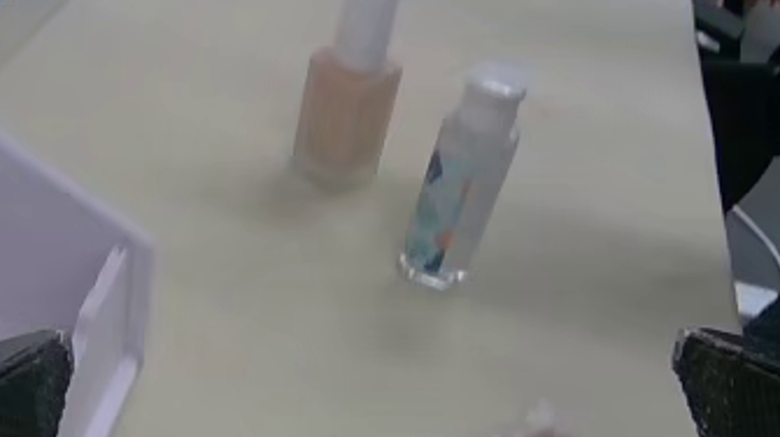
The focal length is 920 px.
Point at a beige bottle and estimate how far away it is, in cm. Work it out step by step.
Pixel: (352, 80)
Opposite edges: (309, 64), (398, 82)
Apparent span = √((398 − 309)² + (82 − 64)²) = 91 px
Physical span ≈ 4.1 cm
Depth = focal length × physical span / apparent span = 920 × 4.1 / 91 = 41.5 cm
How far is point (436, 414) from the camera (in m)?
0.350
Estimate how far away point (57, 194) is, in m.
0.291
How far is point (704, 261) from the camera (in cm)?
44.8
